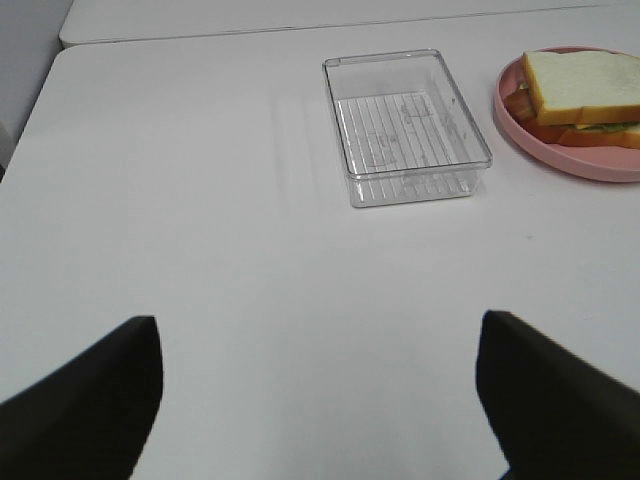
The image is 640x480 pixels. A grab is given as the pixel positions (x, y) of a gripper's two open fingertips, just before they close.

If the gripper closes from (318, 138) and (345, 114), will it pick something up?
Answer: No

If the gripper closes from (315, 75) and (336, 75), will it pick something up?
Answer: No

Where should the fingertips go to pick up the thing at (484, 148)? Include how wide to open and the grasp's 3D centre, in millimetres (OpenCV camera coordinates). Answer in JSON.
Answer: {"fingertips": [[441, 145], [498, 161]], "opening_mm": 56, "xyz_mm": [150, -64, 490]}

